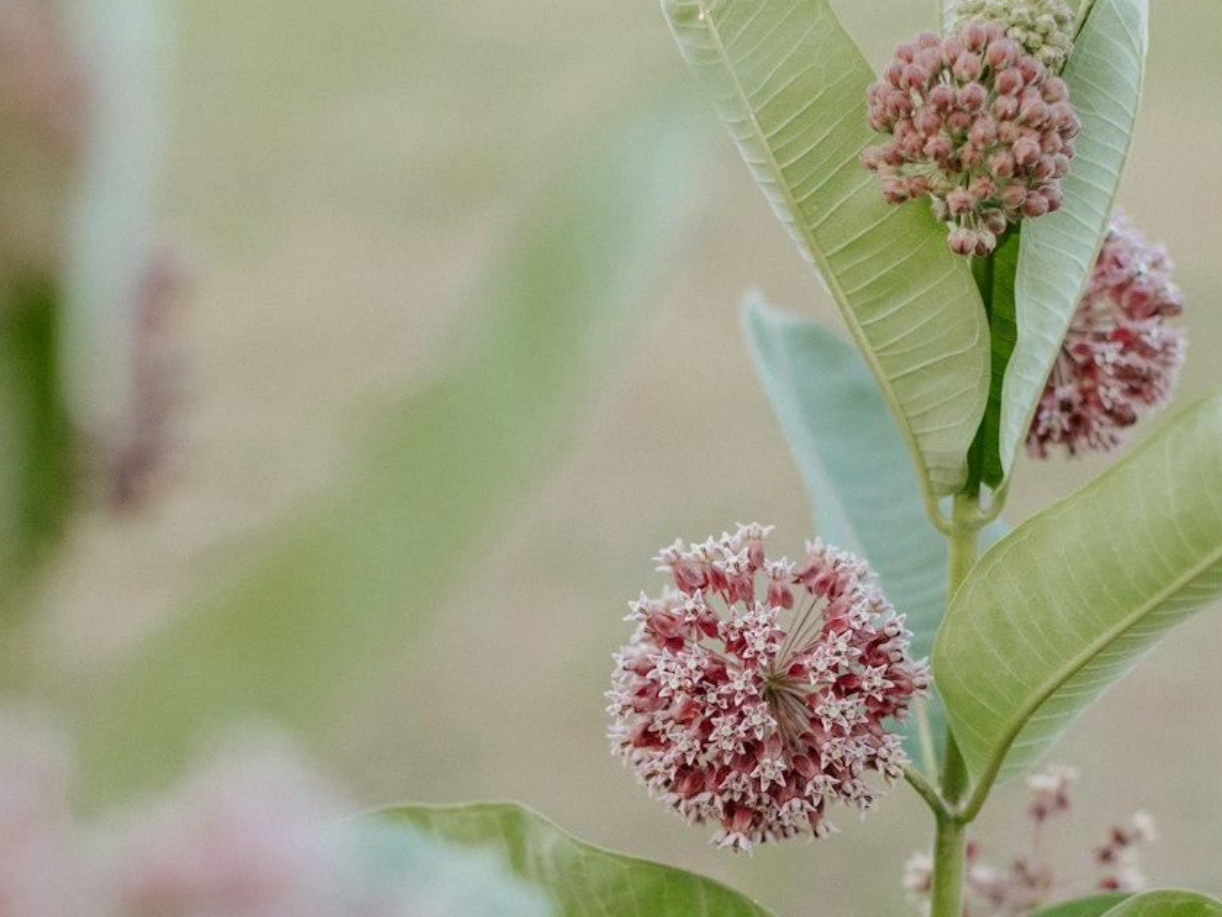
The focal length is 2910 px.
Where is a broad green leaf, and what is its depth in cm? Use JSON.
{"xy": [408, 482], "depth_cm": 43.5}
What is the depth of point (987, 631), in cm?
61.6
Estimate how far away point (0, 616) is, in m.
0.44
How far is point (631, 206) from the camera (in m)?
0.44
